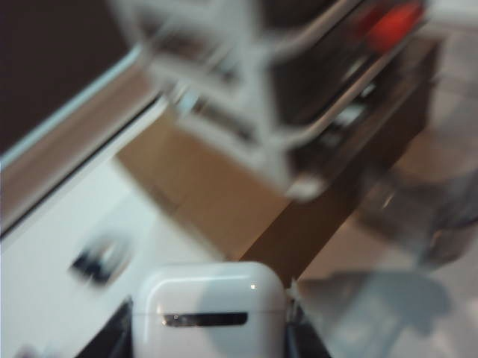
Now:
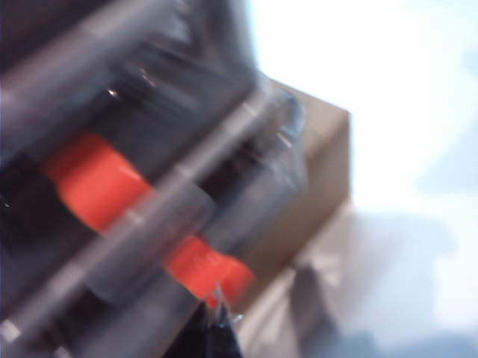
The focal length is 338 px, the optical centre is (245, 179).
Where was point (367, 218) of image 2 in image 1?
[440, 134]
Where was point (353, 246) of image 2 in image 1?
[433, 151]
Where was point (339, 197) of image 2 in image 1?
[421, 117]
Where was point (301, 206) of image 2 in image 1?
[404, 112]
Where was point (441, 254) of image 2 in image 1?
out of view
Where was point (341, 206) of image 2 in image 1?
[420, 129]
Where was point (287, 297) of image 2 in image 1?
[390, 184]
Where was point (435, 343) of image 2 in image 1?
out of view
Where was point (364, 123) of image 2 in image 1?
hidden
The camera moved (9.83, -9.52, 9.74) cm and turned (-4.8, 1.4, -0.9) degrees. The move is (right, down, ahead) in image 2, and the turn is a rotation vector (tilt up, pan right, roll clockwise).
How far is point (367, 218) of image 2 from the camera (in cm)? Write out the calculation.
Match in image 1: (440, 134)
Lens distortion: small
Corrected for the turn = (440, 134) rotated by (4.8, -1.4, 0.9) degrees = (433, 109)
Shift in y = 109 − 218 = -109 px
Pixels from centre = 109 − 179 = -70 px
Depth = (focal length × move down − pixels from centre × move ahead) / shift = (338 × (-9.52) − (-70) × 9.74) / (-109) = (-3217.76 − (-681.8)) / (-109) = -2535.96 / (-109) = 23.3 cm
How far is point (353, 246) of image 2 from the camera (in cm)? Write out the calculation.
Match in image 1: (433, 151)
Lens distortion: small
Corrected for the turn = (433, 151) rotated by (4.8, -1.4, 0.9) degrees = (425, 126)
Shift in y = 126 − 246 = -120 px
Pixels from centre = 126 − 179 = -53 px
Depth = (focal length × move down − pixels from centre × move ahead) / shift = (338 × (-9.52) − (-53) × 9.74) / (-120) = (-3217.76 − (-516.22)) / (-120) = -2701.54 / (-120) = 22.5 cm
